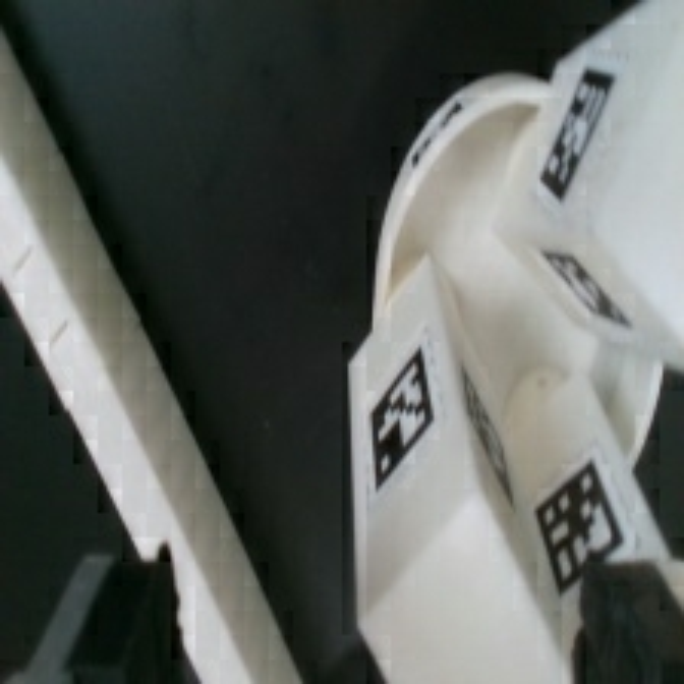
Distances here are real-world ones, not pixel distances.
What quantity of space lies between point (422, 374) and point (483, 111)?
58mm

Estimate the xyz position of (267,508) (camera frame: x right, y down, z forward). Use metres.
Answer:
(-0.038, 0.046, 0.229)

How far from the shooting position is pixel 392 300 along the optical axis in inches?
6.39

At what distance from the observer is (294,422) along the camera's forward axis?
21.9 cm

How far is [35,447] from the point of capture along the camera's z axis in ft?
0.764

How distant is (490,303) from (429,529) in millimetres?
100

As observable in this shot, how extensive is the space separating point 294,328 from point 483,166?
3.41 inches

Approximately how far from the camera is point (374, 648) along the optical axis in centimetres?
11.2

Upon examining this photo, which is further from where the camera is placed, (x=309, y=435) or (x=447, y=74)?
(x=309, y=435)

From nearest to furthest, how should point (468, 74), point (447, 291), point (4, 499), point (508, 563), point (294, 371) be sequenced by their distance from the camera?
point (508, 563), point (447, 291), point (468, 74), point (294, 371), point (4, 499)

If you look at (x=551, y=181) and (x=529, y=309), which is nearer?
(x=551, y=181)

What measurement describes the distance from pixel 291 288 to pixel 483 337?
0.081m

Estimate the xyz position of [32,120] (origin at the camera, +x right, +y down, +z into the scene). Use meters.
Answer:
(-0.124, -0.048, 0.190)

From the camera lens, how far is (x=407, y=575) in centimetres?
10.8

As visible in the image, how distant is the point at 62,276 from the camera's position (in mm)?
181

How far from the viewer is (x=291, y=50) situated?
0.188 m

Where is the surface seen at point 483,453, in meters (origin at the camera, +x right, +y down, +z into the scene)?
(0.034, 0.016, 0.119)

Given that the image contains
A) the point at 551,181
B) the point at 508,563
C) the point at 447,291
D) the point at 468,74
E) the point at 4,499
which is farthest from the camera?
the point at 4,499

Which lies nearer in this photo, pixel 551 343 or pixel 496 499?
pixel 496 499

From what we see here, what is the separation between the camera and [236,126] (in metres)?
0.195

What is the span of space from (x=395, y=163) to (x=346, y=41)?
0.106ft

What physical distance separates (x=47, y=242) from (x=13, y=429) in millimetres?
85

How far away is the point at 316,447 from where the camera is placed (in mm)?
220
